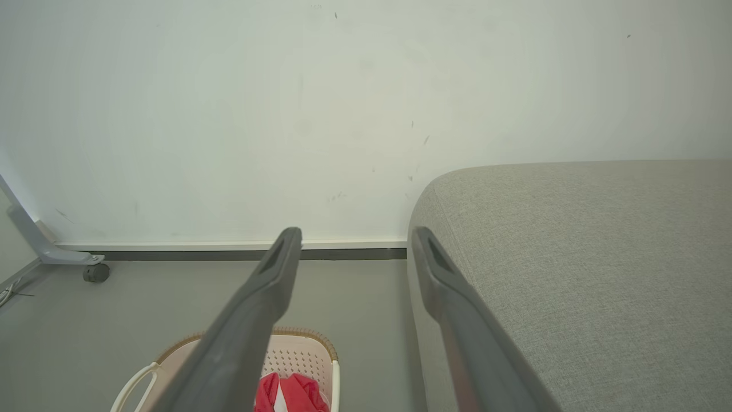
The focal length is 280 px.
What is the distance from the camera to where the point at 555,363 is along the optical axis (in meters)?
0.207

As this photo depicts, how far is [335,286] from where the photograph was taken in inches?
28.53

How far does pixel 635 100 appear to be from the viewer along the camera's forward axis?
0.544 meters

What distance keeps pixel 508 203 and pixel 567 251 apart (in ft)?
0.354

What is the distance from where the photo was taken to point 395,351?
57.1 centimetres

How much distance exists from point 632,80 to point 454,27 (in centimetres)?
37.9

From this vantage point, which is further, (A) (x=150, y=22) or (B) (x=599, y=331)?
(A) (x=150, y=22)

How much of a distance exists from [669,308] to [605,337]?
6.6 cm

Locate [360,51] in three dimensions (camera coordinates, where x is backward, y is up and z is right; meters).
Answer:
(-0.531, 0.345, -0.011)

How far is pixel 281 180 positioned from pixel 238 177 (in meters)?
0.108

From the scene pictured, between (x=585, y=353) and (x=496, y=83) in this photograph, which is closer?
(x=585, y=353)

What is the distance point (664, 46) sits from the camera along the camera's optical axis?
48.6 centimetres

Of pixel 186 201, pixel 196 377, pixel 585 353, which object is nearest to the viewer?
pixel 196 377

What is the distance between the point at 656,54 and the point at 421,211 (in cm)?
55.6

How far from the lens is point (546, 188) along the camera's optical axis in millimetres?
389

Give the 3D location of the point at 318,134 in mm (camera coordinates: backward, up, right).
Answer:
(-620, 211, -106)

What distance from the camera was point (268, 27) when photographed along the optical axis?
51.5 centimetres

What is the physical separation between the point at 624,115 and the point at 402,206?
1.681 ft

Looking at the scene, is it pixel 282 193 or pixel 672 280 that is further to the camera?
pixel 282 193

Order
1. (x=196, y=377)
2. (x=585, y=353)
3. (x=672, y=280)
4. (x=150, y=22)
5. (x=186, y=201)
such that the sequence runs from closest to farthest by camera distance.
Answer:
(x=196, y=377)
(x=585, y=353)
(x=672, y=280)
(x=150, y=22)
(x=186, y=201)

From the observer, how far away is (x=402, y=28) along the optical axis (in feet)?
1.667

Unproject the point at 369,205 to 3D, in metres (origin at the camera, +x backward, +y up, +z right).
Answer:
(-0.710, 0.059, 0.009)

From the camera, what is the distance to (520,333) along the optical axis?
23.6cm
